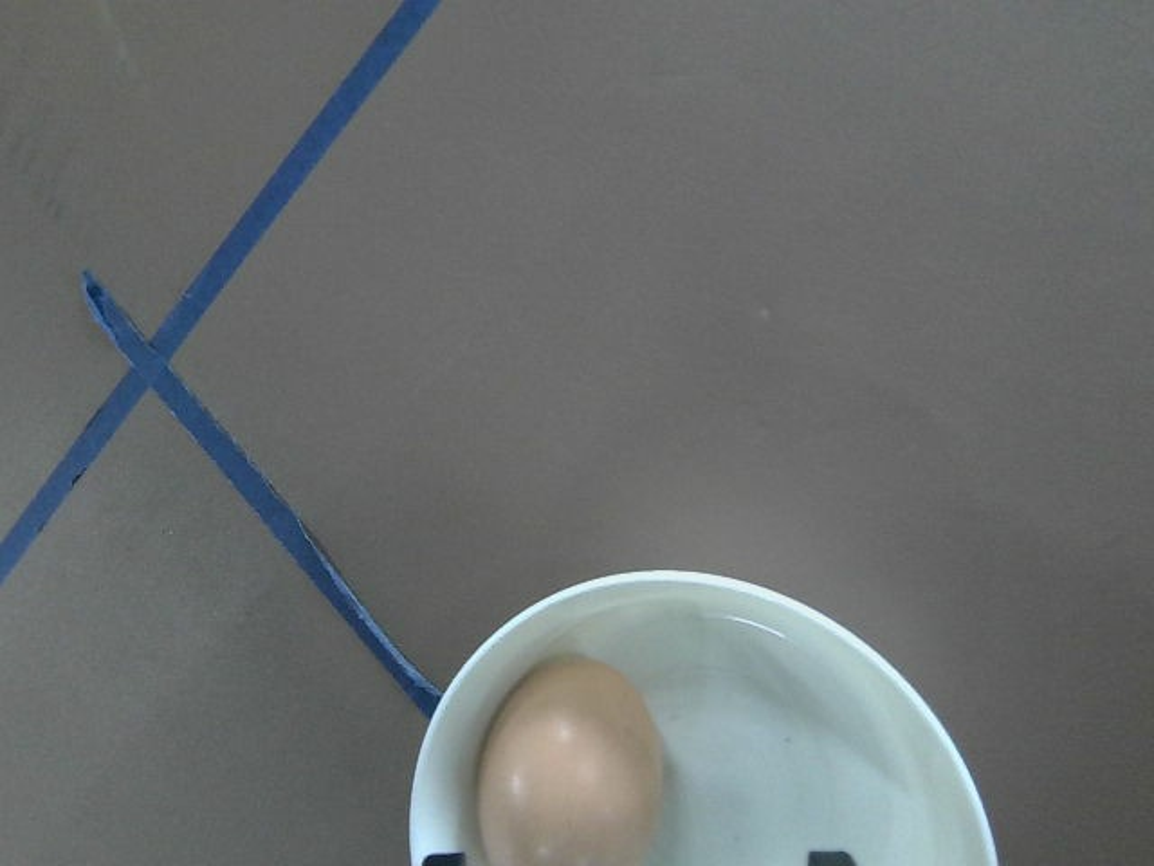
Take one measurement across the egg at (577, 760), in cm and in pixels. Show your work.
True size ≈ 4.3 cm
Edge pixels: (480, 760), (662, 760)
Size in the image = 662 - 480 = 182 px
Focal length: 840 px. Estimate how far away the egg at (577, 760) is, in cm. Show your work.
Depth = focal length · true size / size in the image = 840 · 4.3 / 182 = 19.8 cm
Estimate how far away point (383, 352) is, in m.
0.25
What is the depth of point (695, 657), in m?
0.21
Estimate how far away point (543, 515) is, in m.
0.23
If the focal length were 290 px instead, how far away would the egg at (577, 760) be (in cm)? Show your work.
Depth = focal length · true size / size in the image = 290 · 4.3 / 182 = 6.9 cm
